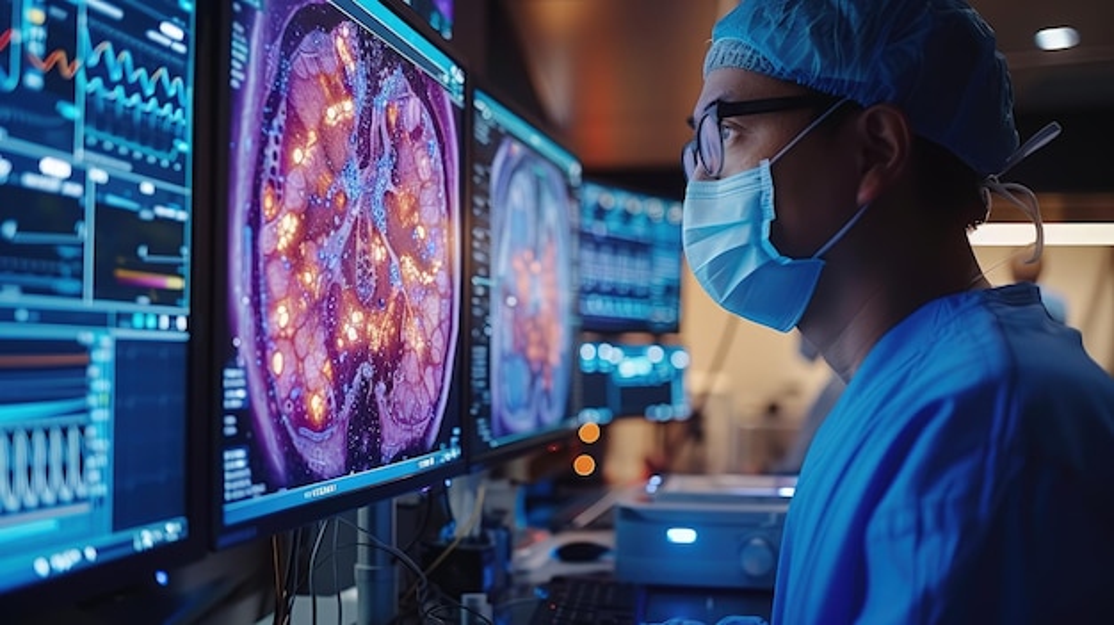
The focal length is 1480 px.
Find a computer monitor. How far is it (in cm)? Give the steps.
Pixel: (520, 282)
Endpoints: (506, 100), (520, 453)
Apparent size = √((520 - 506)² + (453 - 100)²) = 353 px
Physical size ≈ 32.6 cm
Depth = focal length × physical size / apparent size = 1480 × 32.6 / 353 = 136.7 cm
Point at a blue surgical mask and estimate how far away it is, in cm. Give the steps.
Pixel: (750, 246)
Endpoints: (723, 178), (782, 330)
Apparent size = √((782 - 723)² + (330 - 178)²) = 163 px
Physical size ≈ 11.8 cm
Depth = focal length × physical size / apparent size = 1480 × 11.8 / 163 = 107.1 cm
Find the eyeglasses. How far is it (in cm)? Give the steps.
Pixel: (734, 109)
Endpoints: (682, 155), (831, 97)
Apparent size = √((831 - 682)² + (155 - 97)²) = 160 px
Physical size ≈ 11.8 cm
Depth = focal length × physical size / apparent size = 1480 × 11.8 / 160 = 109.2 cm
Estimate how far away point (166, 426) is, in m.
0.82
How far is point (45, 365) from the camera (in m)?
0.75
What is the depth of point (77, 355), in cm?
76.5
